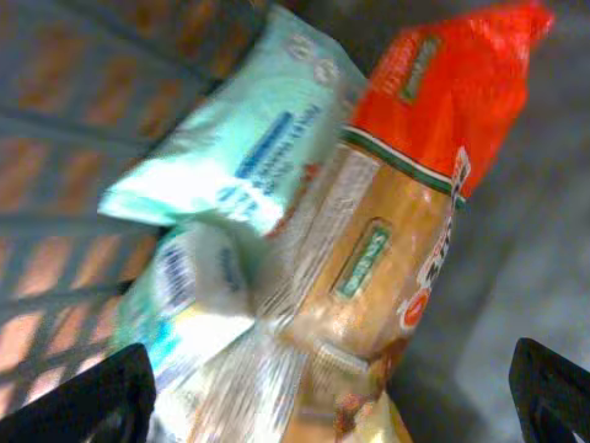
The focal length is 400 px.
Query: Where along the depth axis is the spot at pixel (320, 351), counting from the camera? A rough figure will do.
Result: ~156 mm
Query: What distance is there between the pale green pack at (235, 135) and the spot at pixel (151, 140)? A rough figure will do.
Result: ~35 mm
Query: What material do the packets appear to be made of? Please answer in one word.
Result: Plastic
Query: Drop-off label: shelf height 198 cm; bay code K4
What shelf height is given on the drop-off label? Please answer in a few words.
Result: 198 cm
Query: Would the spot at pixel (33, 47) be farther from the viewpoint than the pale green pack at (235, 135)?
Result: no
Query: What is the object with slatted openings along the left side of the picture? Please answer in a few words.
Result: A grey perforated crate or basket
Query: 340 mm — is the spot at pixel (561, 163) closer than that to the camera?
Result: yes
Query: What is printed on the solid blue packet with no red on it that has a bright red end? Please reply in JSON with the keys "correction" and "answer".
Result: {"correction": "The packet with the bright red end is not solid blue; the rest of it is largely orange-brown.", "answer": "It bears a small green label and some lettering."}
